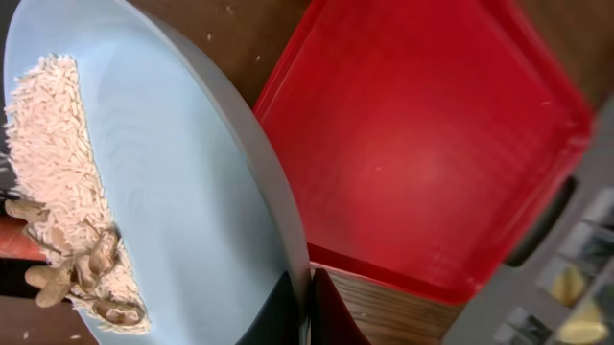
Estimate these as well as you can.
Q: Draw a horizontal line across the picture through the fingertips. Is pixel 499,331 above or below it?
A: Pixel 499,331 appears below the fingertips in the picture.
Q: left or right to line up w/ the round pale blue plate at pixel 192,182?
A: Left.
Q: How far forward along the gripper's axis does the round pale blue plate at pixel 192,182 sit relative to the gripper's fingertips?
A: 34 millimetres along the approach axis.
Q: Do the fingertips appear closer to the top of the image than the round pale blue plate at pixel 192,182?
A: No.
